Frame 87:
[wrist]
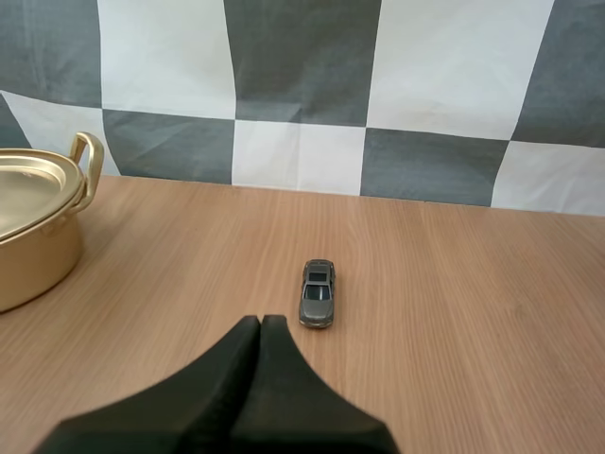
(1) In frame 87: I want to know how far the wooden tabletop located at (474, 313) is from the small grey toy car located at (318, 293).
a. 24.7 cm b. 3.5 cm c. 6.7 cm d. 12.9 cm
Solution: d.
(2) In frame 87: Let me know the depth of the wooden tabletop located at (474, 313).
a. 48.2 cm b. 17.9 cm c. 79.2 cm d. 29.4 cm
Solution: d.
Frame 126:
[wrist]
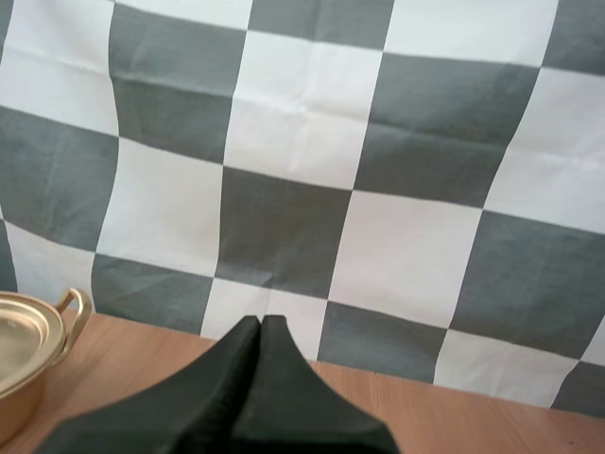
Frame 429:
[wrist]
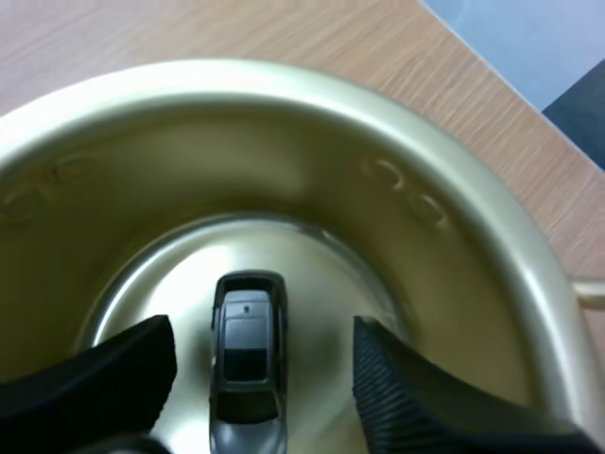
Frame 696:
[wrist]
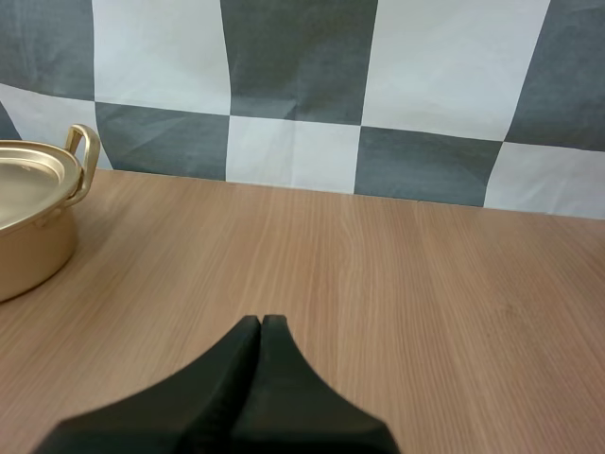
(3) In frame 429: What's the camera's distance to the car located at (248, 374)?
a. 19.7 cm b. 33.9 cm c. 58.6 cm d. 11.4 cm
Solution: d.
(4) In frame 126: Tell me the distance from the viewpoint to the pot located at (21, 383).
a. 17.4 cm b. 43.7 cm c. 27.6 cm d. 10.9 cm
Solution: c.
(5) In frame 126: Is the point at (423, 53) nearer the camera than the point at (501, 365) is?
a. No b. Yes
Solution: b.
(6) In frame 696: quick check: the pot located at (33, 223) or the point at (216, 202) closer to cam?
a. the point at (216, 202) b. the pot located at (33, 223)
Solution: b.
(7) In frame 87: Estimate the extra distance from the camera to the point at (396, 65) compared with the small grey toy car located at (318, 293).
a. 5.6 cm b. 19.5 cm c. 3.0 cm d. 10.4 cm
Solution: d.
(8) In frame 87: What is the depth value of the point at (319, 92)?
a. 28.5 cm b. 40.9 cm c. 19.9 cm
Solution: b.
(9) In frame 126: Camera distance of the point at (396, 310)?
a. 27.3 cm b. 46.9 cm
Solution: b.
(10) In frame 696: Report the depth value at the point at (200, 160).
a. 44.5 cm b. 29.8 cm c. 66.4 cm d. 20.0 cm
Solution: a.
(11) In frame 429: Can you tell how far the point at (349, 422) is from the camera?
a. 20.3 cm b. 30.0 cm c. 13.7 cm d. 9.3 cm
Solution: c.
